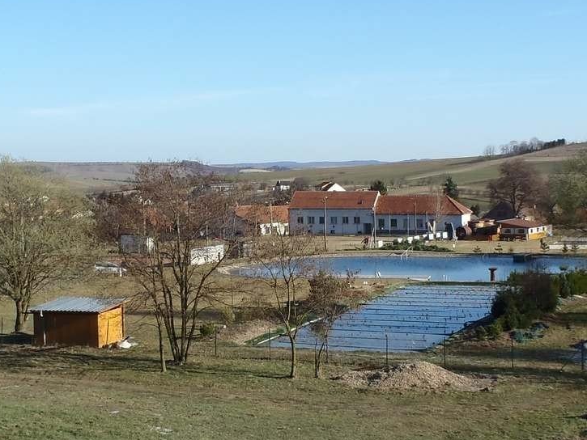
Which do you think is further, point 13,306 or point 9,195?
point 13,306

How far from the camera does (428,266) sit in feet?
188

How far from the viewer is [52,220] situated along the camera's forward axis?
3073cm

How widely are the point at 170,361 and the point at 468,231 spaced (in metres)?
57.7

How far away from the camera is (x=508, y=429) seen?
17.2 metres

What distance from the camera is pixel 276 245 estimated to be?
2471cm

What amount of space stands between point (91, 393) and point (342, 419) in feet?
21.0

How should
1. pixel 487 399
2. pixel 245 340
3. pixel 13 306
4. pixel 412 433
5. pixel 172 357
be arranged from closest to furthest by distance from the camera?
pixel 412 433
pixel 487 399
pixel 172 357
pixel 245 340
pixel 13 306

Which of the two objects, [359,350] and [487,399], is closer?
[487,399]

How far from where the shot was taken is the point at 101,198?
36722 millimetres

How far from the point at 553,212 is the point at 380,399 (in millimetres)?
18602

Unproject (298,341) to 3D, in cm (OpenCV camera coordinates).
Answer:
(20, 463, 3078)

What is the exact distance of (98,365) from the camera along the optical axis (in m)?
24.9

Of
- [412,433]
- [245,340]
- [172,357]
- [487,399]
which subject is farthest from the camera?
[245,340]

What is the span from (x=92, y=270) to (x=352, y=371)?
39.7 ft

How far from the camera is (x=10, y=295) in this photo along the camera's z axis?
1193 inches

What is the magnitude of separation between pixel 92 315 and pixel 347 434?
13.6 metres

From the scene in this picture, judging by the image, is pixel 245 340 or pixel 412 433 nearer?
pixel 412 433

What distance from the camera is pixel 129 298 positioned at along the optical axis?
1286 inches

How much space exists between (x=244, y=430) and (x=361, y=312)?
69.3ft

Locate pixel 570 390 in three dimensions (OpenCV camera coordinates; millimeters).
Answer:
(7431, 4584, 21464)

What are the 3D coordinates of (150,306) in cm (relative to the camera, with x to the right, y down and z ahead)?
(-593, 365, 3409)

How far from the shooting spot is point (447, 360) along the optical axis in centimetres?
2591
